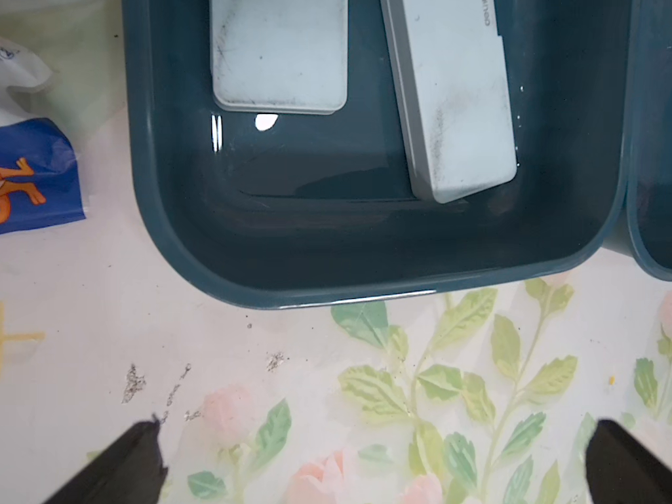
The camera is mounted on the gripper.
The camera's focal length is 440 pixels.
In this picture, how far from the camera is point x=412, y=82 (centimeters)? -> The camera is 23 centimeters from point x=412, y=82.
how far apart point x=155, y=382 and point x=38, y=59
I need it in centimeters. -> Best guess: 15 centimeters.
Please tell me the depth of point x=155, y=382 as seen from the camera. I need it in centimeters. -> The depth is 24 centimeters.
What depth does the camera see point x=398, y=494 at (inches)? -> That's 12 inches.
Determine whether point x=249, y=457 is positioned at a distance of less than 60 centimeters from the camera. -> Yes
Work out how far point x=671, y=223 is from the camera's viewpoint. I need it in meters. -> I'd say 0.35 meters.
